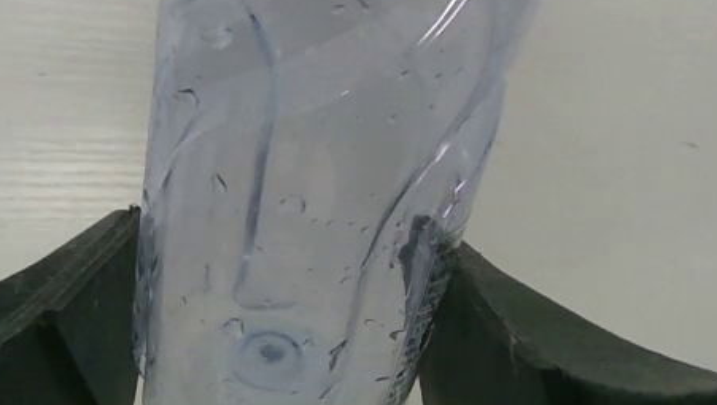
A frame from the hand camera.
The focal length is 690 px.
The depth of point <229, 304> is 3.8 inches.
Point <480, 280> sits 4.1 inches from the camera.
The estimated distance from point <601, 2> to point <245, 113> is 9.5 inches.
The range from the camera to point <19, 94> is 10.0 inches.
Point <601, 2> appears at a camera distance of 11.3 inches.
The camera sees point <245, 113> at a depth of 3.4 inches.
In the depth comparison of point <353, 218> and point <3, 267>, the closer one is point <353, 218>.
